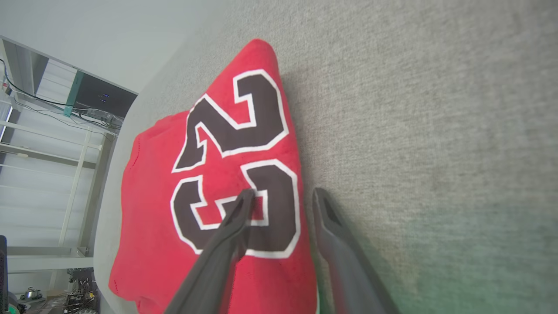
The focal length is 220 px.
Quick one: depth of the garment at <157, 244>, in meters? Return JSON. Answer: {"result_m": 0.151}
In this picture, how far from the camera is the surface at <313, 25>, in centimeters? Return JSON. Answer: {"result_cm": 14.3}
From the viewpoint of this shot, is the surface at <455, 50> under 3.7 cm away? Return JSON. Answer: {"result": false}
